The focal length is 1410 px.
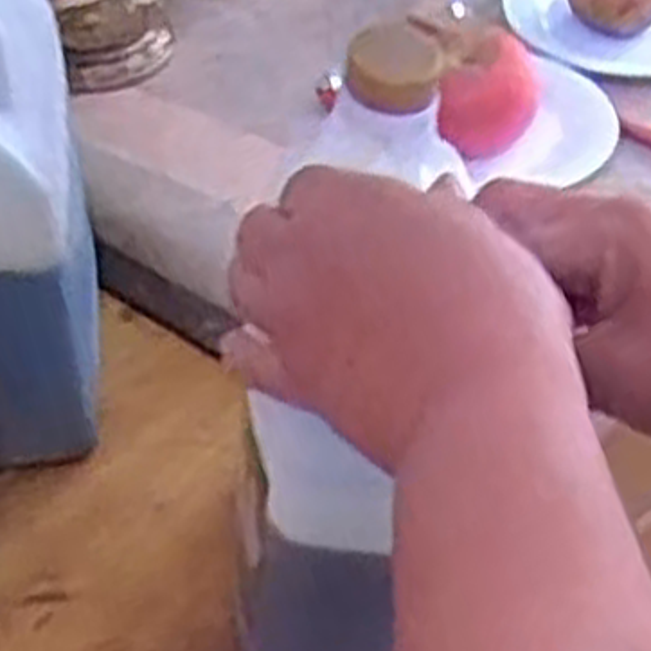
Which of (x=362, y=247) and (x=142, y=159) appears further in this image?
(x=142, y=159)

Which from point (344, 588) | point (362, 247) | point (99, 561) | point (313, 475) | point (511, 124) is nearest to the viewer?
point (362, 247)

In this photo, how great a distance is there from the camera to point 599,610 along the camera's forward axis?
0.282 metres

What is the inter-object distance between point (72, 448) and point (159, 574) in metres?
0.085

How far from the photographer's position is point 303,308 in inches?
15.91

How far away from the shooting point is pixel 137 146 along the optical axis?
0.827 metres

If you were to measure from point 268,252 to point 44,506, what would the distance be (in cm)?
29.9

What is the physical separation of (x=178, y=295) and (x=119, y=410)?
0.113 metres

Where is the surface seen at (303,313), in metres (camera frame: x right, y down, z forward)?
(-0.006, -0.003, 0.404)

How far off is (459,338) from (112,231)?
1.527 ft

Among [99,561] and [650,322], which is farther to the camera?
[99,561]

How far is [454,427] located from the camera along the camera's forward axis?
1.095ft

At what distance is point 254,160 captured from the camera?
829 mm

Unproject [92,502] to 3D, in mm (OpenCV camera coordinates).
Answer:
(-112, 85, 680)

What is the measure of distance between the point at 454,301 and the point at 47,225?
0.271 m

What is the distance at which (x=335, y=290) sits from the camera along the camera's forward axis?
0.392 metres

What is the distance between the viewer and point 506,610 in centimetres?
28.6

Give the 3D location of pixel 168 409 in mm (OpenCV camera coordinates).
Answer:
(-80, 43, 725)

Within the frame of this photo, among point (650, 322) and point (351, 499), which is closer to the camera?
point (650, 322)

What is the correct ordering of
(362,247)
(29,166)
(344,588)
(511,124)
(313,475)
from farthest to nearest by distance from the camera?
(511,124), (29,166), (344,588), (313,475), (362,247)

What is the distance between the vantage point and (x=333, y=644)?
21.44 inches

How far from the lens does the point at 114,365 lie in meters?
0.732

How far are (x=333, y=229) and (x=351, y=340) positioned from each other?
3.8 centimetres
